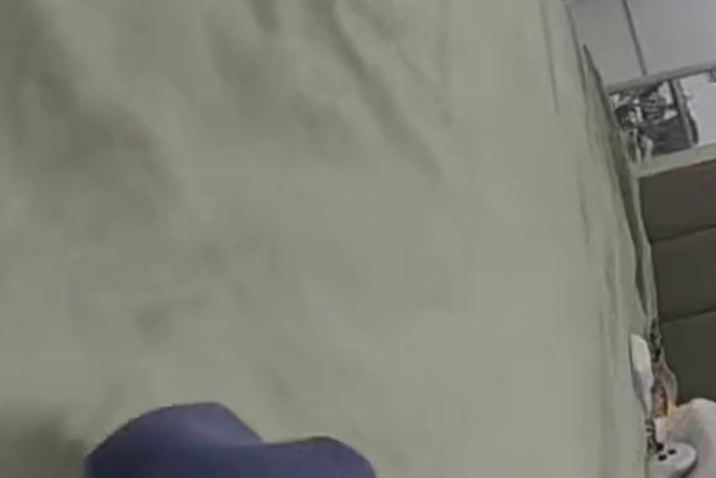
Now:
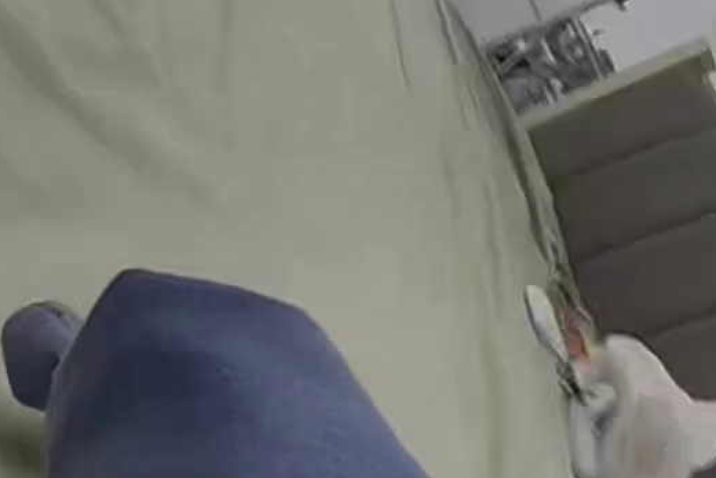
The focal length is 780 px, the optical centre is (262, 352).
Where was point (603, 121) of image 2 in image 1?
[708, 186]
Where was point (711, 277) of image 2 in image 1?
out of view
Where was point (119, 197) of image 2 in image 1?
[374, 148]
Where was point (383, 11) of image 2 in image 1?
[539, 34]
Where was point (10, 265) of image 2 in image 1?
[292, 188]
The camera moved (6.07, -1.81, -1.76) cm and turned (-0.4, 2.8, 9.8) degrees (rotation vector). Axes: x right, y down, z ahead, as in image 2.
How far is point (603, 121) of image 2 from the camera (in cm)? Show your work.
In image 1: (708, 186)
Lens distortion: too large to triangulate
Estimated depth ≈ 123.2 cm
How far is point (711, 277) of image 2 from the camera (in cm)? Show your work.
In image 1: out of view, so can't triangulate
Estimated depth ≈ 101.6 cm
